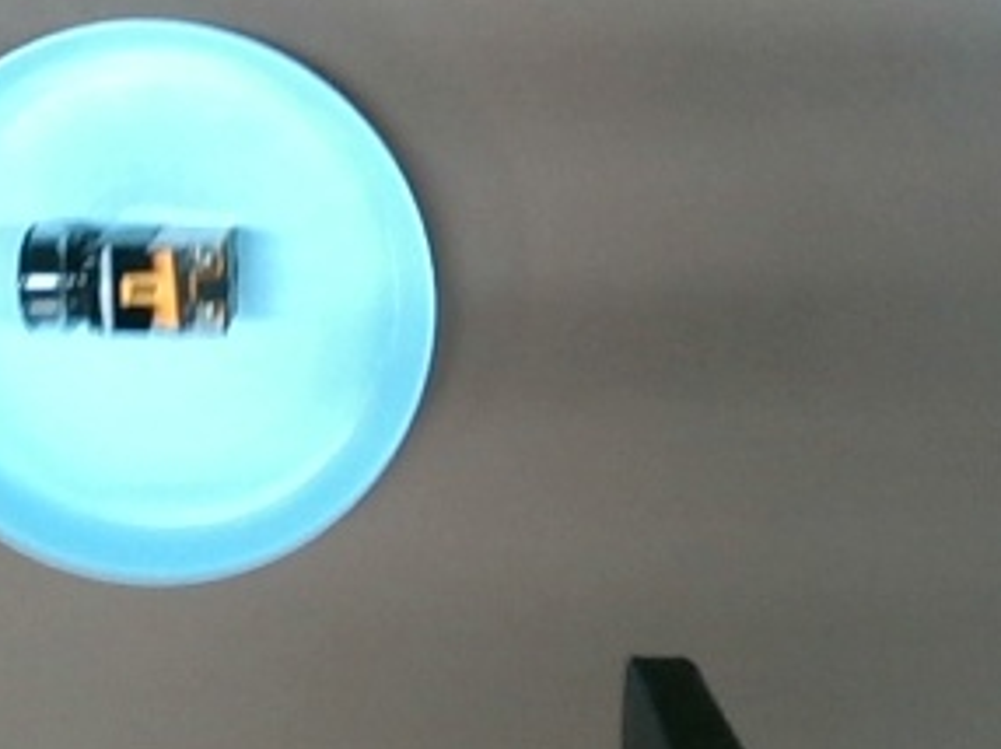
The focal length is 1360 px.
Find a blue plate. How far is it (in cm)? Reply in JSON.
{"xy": [113, 456], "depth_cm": 46.4}
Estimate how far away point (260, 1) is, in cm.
44.2
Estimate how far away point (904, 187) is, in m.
0.44
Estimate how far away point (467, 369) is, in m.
0.46
